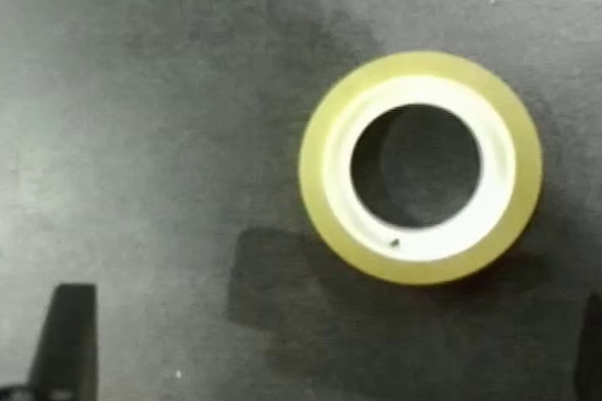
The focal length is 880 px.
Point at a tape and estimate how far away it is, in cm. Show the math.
Location: (403, 254)
Opposite edges: (299, 167), (541, 167)
Apparent span = 541 − 299 = 242 px
Physical span ≈ 4.6 cm
Distance = focal length × physical span / apparent span = 880 × 4.6 / 242 = 16.7 cm
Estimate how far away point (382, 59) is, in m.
0.17
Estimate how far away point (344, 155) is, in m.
0.18
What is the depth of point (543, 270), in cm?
18.1
